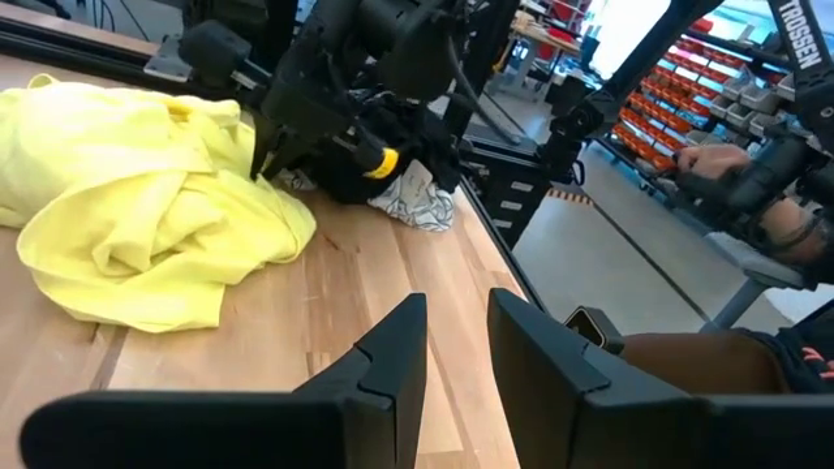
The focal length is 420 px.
For alignment with the garment seen at <146, 216>, is a left correction of the hand required?
Yes.
From the fingertips, how far forward (along the gripper axis) is the garment seen at <146, 216>, in centimeters? No need to be exact.
Approx. 17 centimeters.
